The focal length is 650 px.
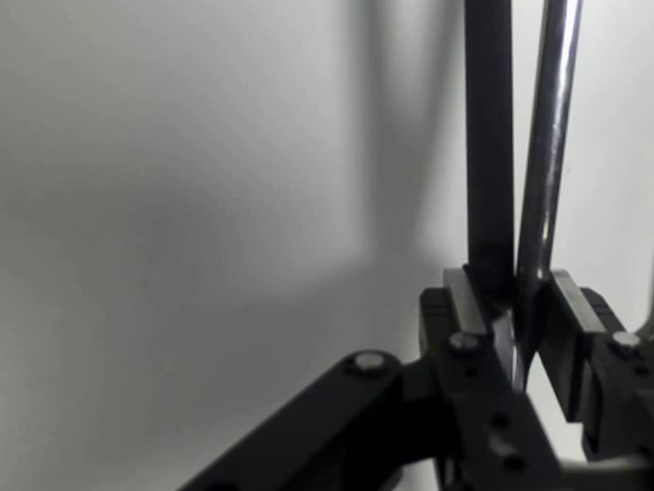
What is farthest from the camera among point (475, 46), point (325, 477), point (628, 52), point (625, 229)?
point (625, 229)

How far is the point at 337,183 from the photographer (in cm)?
20.0

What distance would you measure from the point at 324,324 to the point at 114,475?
0.10 meters

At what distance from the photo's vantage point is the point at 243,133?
195mm

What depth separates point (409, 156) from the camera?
196 millimetres

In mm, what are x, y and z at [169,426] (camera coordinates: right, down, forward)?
(-55, 64, 236)

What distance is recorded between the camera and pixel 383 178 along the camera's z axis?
0.20 m

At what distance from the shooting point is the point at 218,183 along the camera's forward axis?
20.1 cm

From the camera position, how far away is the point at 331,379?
4.62 inches

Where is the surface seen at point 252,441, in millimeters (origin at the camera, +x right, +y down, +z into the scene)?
(-11, 30, 102)

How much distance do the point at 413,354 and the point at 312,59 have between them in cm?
10.4

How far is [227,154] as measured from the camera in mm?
198

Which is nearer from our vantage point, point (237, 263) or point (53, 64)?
point (53, 64)

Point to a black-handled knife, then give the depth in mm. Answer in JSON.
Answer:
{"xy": [489, 93], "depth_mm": 152}

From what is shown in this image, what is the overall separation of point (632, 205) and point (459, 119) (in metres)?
0.06

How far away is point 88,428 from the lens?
0.777 ft

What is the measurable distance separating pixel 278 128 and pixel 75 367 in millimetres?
109

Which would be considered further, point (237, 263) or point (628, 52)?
point (237, 263)
